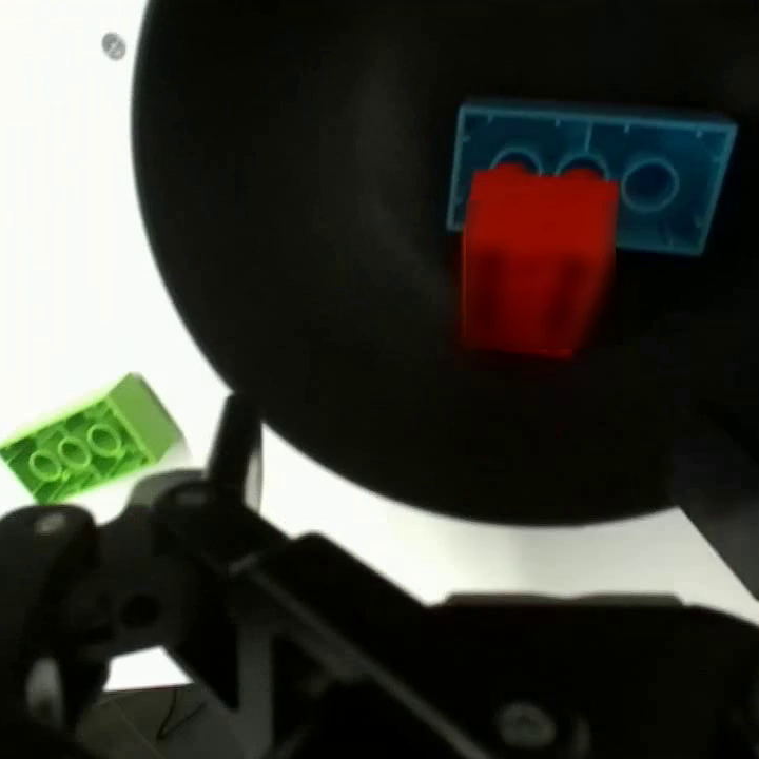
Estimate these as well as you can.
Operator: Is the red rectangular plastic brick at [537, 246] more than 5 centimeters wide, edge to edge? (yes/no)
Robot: no
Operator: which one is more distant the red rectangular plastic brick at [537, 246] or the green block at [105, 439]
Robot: green block
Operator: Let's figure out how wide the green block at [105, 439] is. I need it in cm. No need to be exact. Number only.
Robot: 3
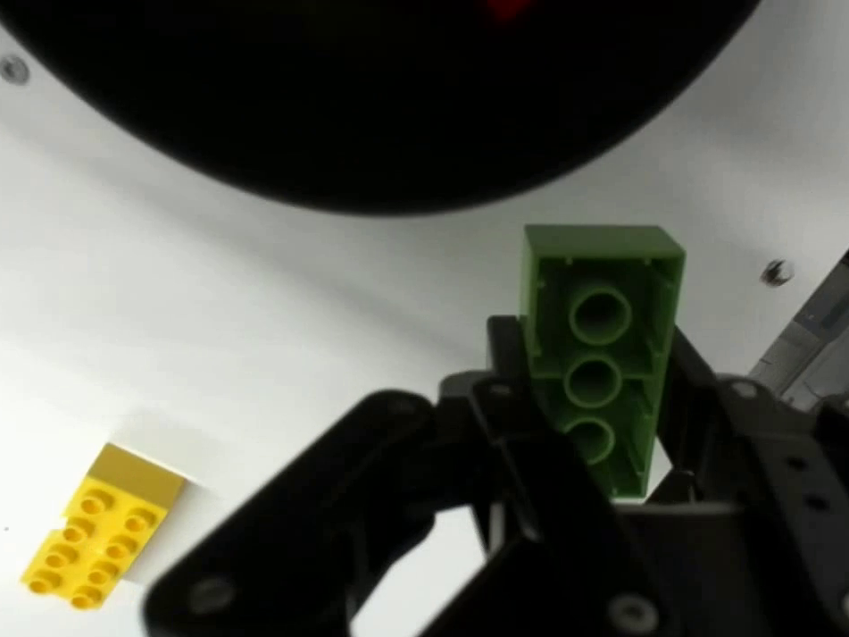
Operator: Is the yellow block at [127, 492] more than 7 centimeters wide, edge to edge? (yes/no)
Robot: no
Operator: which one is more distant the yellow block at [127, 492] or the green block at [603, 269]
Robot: yellow block
